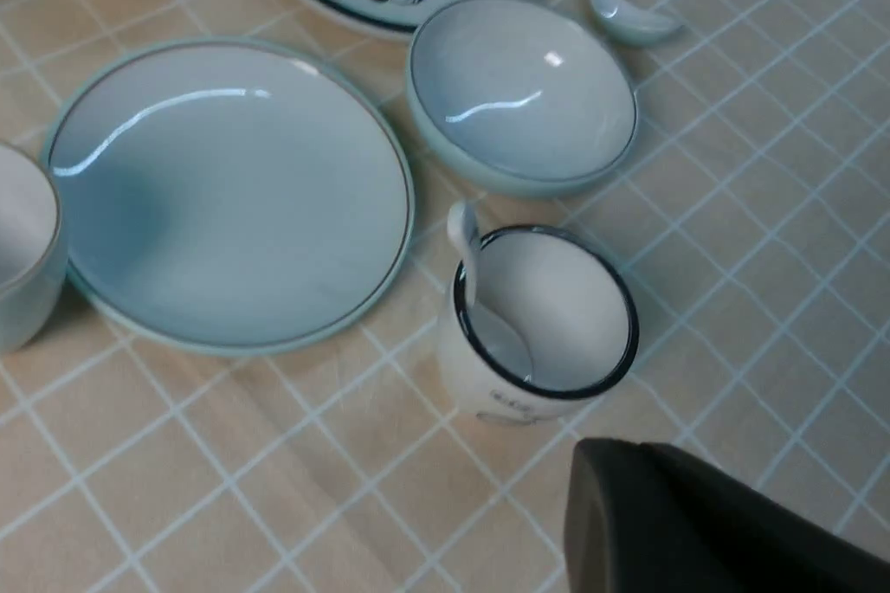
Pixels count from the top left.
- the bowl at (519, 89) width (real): 13.5 centimeters
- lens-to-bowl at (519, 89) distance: 46.9 centimeters
